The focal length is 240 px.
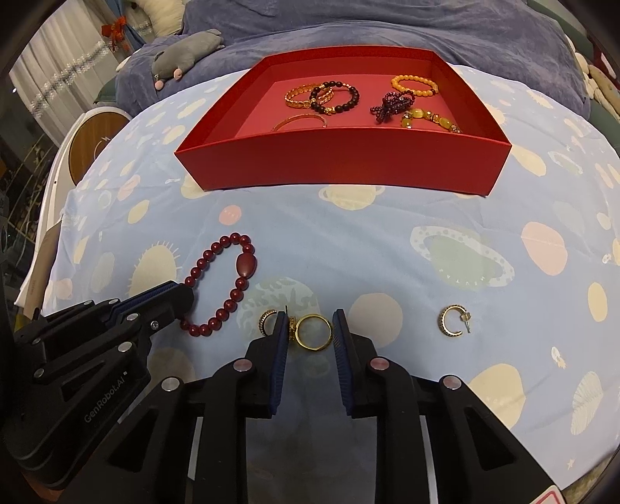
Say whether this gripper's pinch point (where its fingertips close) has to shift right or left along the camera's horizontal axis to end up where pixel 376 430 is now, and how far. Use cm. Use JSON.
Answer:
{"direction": "right", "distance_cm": 3.1}

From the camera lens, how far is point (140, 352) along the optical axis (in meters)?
0.078

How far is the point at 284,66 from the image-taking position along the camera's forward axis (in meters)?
0.266

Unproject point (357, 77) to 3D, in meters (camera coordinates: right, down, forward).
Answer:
(0.063, -0.253, 0.256)

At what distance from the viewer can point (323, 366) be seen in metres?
0.117

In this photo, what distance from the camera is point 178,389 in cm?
6.3

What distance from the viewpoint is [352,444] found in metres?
0.094

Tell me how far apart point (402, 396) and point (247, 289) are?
11.0cm

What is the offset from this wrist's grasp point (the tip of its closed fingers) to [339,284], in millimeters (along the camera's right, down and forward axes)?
(15, -23, 6)

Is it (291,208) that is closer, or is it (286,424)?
(286,424)

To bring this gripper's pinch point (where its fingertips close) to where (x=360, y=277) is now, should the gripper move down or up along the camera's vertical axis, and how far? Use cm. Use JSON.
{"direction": "up", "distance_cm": 2.7}

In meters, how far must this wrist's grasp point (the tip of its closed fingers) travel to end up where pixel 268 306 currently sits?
0.029

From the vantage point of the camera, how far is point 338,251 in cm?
14.5

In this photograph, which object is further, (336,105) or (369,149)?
(336,105)

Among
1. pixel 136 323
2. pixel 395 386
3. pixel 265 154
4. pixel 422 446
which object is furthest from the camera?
pixel 265 154

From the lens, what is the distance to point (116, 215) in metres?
0.227

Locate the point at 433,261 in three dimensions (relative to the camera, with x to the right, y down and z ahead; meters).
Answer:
(0.072, 0.000, 0.129)

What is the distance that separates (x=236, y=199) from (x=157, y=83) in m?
1.193

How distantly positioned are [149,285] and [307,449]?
6.52 inches

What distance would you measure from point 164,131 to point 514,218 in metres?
0.476

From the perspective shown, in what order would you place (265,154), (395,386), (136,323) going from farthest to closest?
(265,154) → (136,323) → (395,386)

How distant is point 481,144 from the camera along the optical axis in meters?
0.103

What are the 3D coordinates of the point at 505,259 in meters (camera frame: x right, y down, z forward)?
(0.125, -0.001, 0.118)

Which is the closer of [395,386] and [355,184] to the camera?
[395,386]

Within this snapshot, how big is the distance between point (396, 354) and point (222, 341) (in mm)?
100

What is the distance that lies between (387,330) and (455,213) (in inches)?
3.61

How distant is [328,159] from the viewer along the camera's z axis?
0.146 meters
